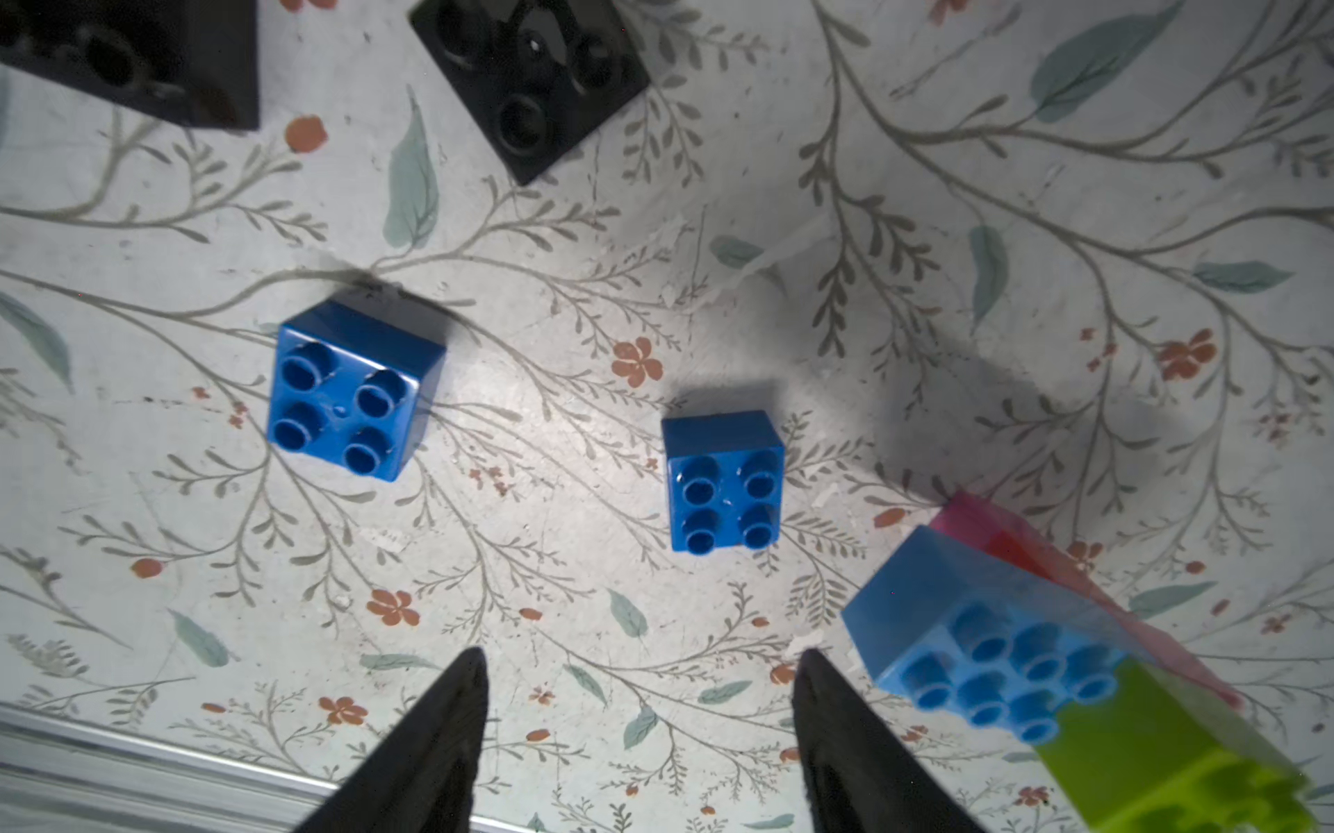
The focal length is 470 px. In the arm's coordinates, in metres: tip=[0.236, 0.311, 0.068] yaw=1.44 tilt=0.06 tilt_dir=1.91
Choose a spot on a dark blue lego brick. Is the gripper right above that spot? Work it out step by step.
Dark blue lego brick: pixel (725, 449)
Spot straight below the gripper: (641, 491)
Error right in the image: about 0.022 m
Error up in the image: about 0.024 m
Image right, in the arm's axes = (cos(yaw), sin(yaw)) = (cos(1.44), sin(1.44)) = (0.130, 0.991)
Image up, in the arm's axes = (-sin(yaw), cos(yaw)) = (-0.991, 0.130)
Move = error right * image right + error up * image up = 0.022 * (0.130, 0.991) + 0.024 * (-0.991, 0.130) = (-0.021, 0.025) m
Goal = tip + move = (0.236, 0.311) + (-0.021, 0.025) = (0.215, 0.336) m
Length of the move = sqrt((-0.021)^2 + 0.025^2) = 0.033 m
Lined up (within 0.02 m)? 0.033 >= 0.02, so no
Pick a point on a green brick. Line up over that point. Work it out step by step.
Green brick: pixel (1155, 759)
Spot straight below the gripper: (641, 491)
Error right in the image: about 0.104 m
Error up in the image: about -0.016 m
Image right, in the arm's axes = (cos(yaw), sin(yaw)) = (cos(1.44), sin(1.44)) = (0.130, 0.991)
Image up, in the arm's axes = (-sin(yaw), cos(yaw)) = (-0.991, 0.130)
Move = error right * image right + error up * image up = 0.104 * (0.130, 0.991) + (-0.016) * (-0.991, 0.130) = (0.029, 0.101) m
Goal = tip + move = (0.236, 0.311) + (0.029, 0.101) = (0.265, 0.412) m
Length of the move = sqrt(0.029^2 + 0.101^2) = 0.105 m
Lined up already (within 0.02 m)? 0.105 >= 0.02, so no
